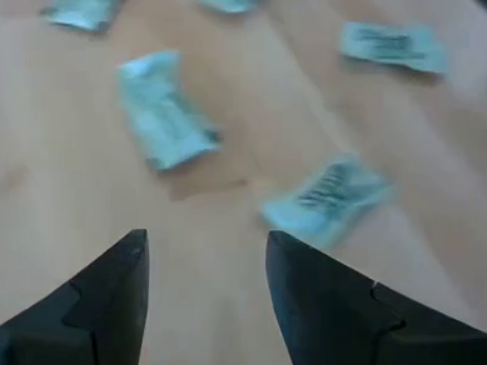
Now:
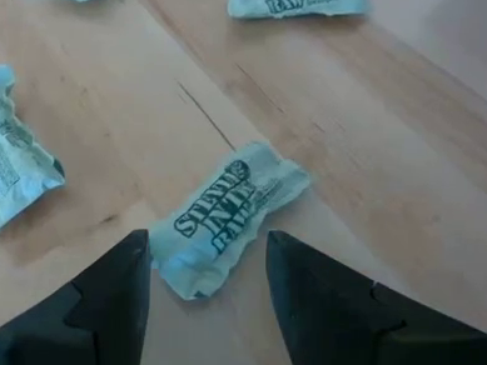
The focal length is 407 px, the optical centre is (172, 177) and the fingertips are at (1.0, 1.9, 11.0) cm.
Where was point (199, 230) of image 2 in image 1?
[315, 206]
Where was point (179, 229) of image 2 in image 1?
[298, 203]
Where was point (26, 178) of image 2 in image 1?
[186, 137]
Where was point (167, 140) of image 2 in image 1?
[287, 136]
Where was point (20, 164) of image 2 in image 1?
[184, 126]
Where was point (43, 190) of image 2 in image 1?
[198, 149]
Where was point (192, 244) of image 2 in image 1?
[308, 215]
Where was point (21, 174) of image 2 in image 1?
[184, 134]
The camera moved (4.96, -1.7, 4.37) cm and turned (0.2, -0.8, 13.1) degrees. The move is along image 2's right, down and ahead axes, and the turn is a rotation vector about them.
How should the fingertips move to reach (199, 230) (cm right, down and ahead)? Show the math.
Same point in image 1: (315, 206)
Lens distortion: small
With the camera's turn undone = (315, 206) rotated by (-0.2, 0.8, -13.1) degrees = (324, 174)
Shift in x = 324 - 199 = 125 px
Pixels from centre = 324 - 172 = 152 px
Depth = (focal length * move right - pixels from centre * move ahead) / shift = (407 * 4.96 - 152 * 4.37) / 125 = (2018.72 - 664.24) / 125 = 1354.48 / 125 = 10.8 cm
Right of the camera = (x - centre x) * depth / focal length = (199 - 172) * 10.8 / 407 = 0.7 cm
Down from the camera = (y - centre y) * depth / focal length = (230 - 177) * 10.8 / 407 = 1.4 cm
From the fingertips = (right, down, depth) - fingertips = (0.7, 1.4, 10.8) - (1.0, 1.9, 11.0) = (-0.3, -0.5, -0.2) cm
Would the fingertips close on that exact spot? yes
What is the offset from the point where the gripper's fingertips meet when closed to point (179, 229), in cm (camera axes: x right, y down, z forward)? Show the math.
Same point in image 1: (298, 203)
Lens distortion: small
With the camera's turn undone = (298, 203) rotated by (-0.2, 0.8, -13.1) degrees = (307, 175)
Shift in x = 307 - 179 = 128 px
Pixels from centre = 307 - 172 = 135 px
Depth = (focal length * move right - pixels from centre * move ahead) / shift = (407 * 4.96 - 135 * 4.37) / 128 = (2018.72 - 589.95) / 128 = 1428.77 / 128 = 11.2 cm
Right of the camera = (x - centre x) * depth / focal length = (179 - 172) * 11.2 / 407 = 0.2 cm
Down from the camera = (y - centre y) * depth / focal length = (229 - 177) * 11.2 / 407 = 1.4 cm
From the fingertips = (right, down, depth) - fingertips = (0.2, 1.4, 11.2) - (1.0, 1.9, 11.0) = (-0.8, -0.5, 0.2) cm
Would the fingertips close on that exact spot? yes
